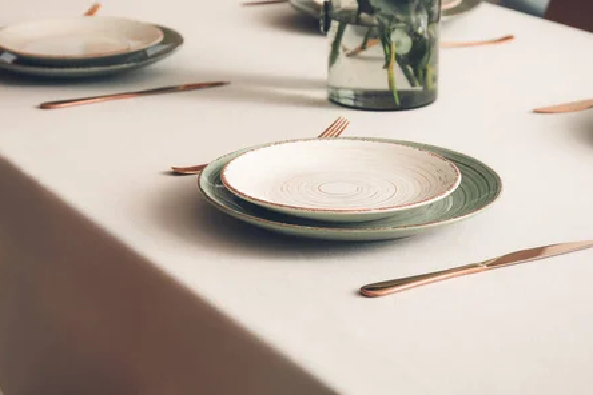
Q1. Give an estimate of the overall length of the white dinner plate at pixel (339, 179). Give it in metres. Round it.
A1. 0.2m.

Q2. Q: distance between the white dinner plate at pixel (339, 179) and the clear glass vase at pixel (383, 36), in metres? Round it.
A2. 0.3m.

